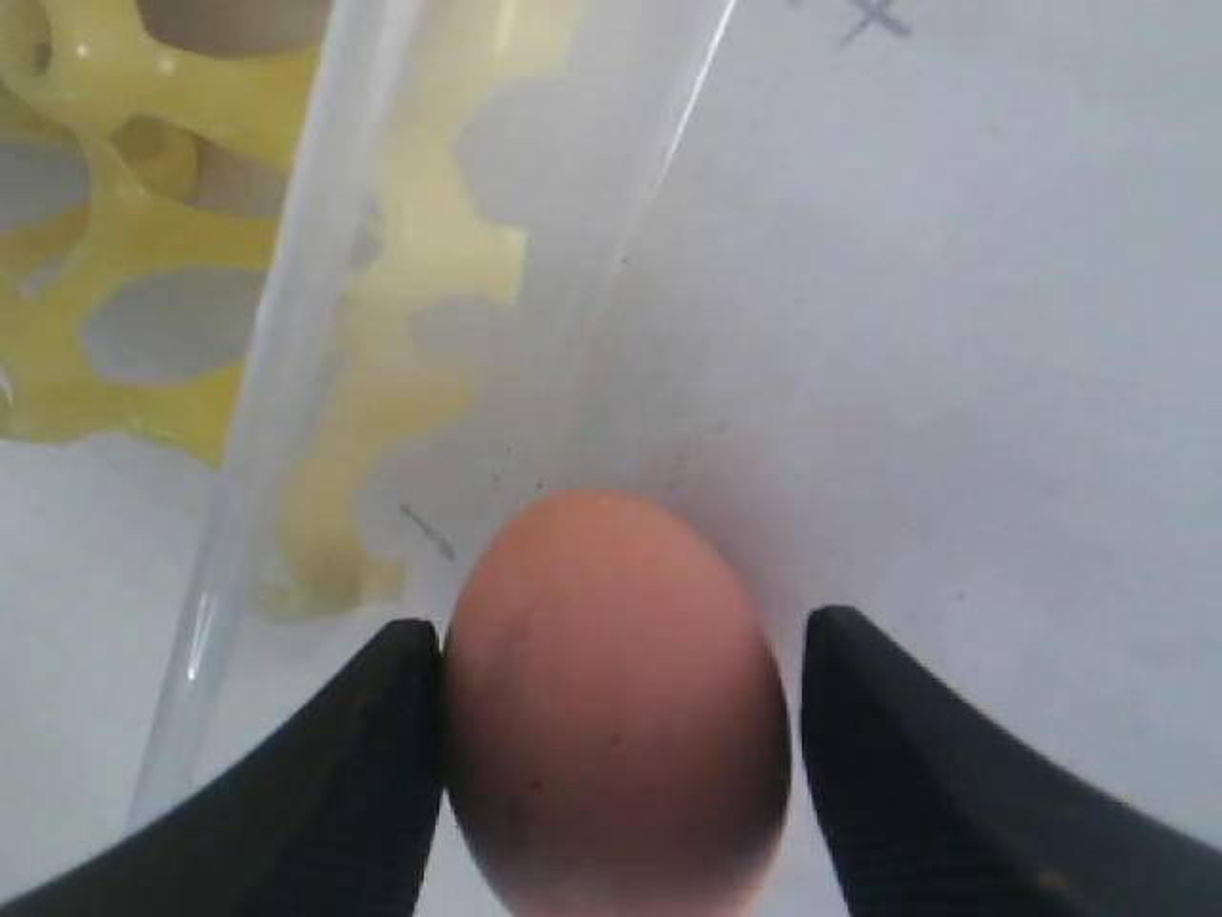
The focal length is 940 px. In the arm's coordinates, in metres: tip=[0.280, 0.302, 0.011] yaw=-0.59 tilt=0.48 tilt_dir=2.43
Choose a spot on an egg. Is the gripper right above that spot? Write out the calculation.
Egg: pixel (615, 698)
Where the gripper would land: (620, 684)
Error right in the picture ≈ 0.008 m
Error up in the picture ≈ 0.010 m
Picture right, in the arm's axes = (cos(yaw), sin(yaw)) = (cos(-0.59), sin(-0.59)) = (0.831, -0.556)
Picture up, in the arm's axes = (-sin(yaw), cos(yaw)) = (0.556, 0.831)
Move = error right × picture right + error up × picture up = 0.008 × (0.831, -0.556) + 0.010 × (0.556, 0.831) = (0.012, 0.004) m
New position = tip + move = (0.280, 0.302) + (0.012, 0.004) = (0.292, 0.306) m
Length of the move = √(0.012² + 0.004²) = 0.013 m
Lined up (within 0.02 m)? 0.013 < 0.02, so yes
